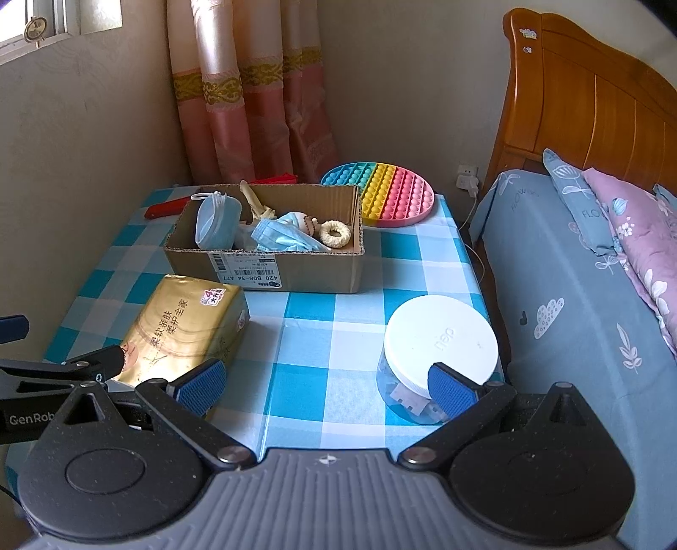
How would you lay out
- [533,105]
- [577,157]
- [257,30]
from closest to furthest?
[257,30], [533,105], [577,157]

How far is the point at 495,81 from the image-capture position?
820mm

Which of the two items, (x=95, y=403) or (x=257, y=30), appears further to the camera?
(x=257, y=30)

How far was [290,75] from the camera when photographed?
640 millimetres

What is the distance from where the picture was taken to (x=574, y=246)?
0.62 meters

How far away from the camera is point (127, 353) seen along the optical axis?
0.23 m

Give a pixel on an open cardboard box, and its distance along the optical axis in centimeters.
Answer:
(271, 265), 32.7 centimeters

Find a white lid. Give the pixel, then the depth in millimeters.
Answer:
(440,339), 238 millimeters

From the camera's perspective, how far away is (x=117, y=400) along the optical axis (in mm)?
74

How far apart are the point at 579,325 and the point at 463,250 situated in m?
0.36

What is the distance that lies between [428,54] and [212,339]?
109.2cm

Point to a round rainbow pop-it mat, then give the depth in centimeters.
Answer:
[381,193], 49.2 centimeters

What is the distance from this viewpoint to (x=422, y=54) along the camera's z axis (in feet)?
2.65

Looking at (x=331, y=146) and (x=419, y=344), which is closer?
(x=419, y=344)

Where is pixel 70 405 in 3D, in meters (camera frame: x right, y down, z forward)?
(-0.072, 0.032, 0.061)

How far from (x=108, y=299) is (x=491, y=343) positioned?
0.45m

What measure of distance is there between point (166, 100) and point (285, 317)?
54.6 cm

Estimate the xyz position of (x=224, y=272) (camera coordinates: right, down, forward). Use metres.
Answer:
(-0.117, -0.020, 0.337)

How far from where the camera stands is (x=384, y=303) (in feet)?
1.16

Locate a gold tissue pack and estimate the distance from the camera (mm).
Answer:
[184, 324], 256 mm

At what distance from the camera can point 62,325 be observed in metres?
0.32
